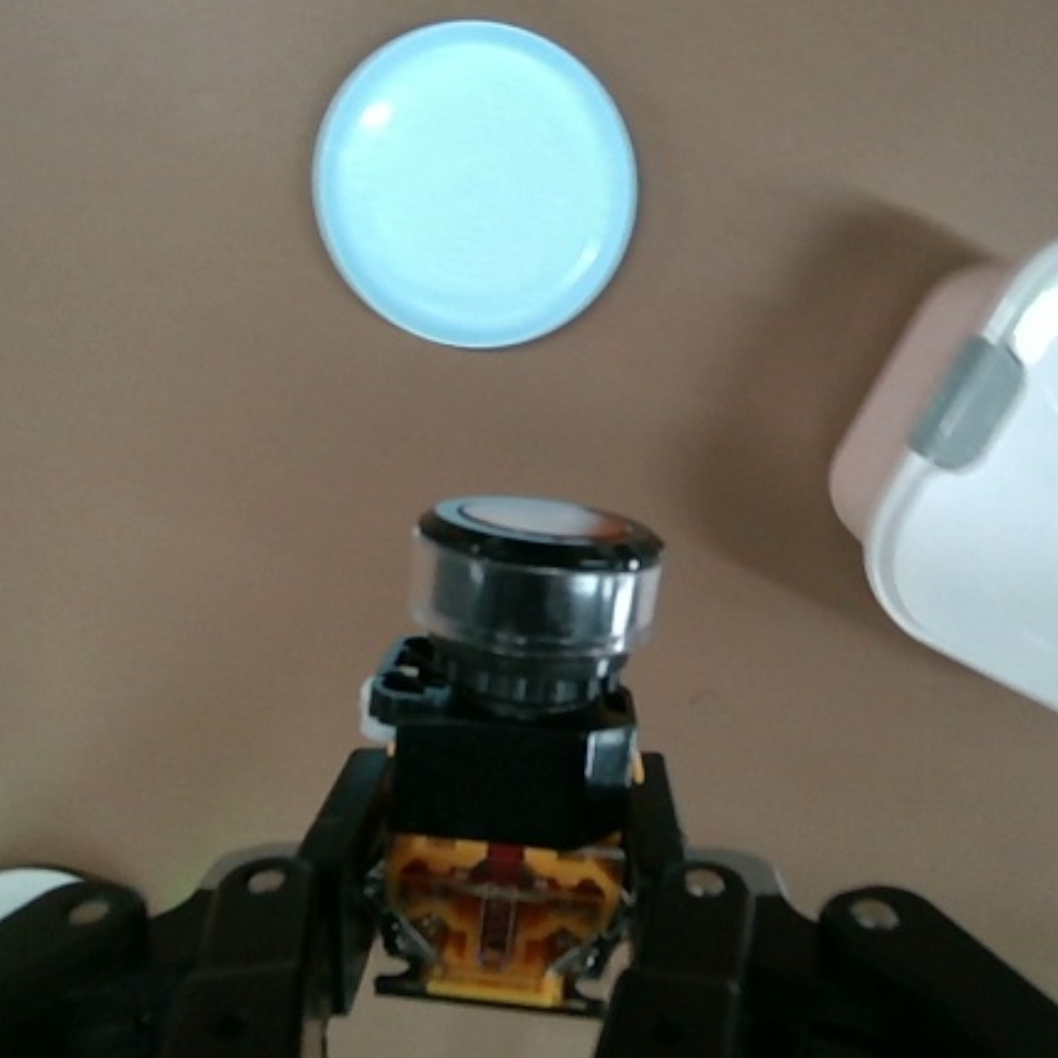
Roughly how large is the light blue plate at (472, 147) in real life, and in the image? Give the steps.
Real size ≈ 18.5 cm
Edge pixels: (475, 23), (475, 348)
Size in the image = 348 - 23 = 325 px
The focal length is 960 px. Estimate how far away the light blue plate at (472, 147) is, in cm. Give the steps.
Depth = focal length * real size / size in the image = 960 * 18.5 / 325 = 54.6 cm
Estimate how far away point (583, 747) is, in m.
0.132
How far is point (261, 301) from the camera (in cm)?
58.6
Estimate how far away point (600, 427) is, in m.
0.627
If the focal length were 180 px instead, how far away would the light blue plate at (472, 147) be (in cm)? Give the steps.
Depth = focal length * real size / size in the image = 180 * 18.5 / 325 = 10.2 cm
